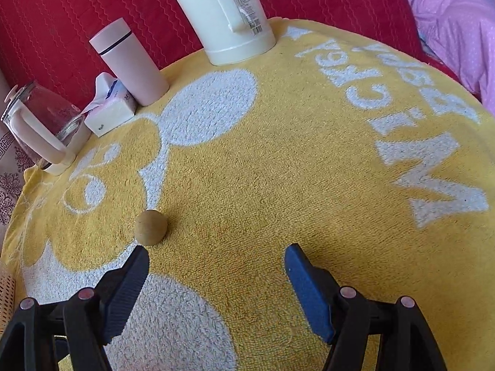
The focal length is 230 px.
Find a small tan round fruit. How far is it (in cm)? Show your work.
Location: (150, 228)
Endpoints: (151, 209), (151, 245)
Size in pixels = 245 - 209 = 36 px
Actual size ≈ 2.7 cm
Distance from the camera = focal length * actual size / size in pixels = 230 * 2.7 / 36 = 17.2 cm
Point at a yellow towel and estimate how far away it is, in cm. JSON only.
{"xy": [333, 144], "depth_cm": 15.2}
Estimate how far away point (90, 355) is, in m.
0.04
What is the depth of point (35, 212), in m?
0.32
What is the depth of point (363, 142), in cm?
14.0
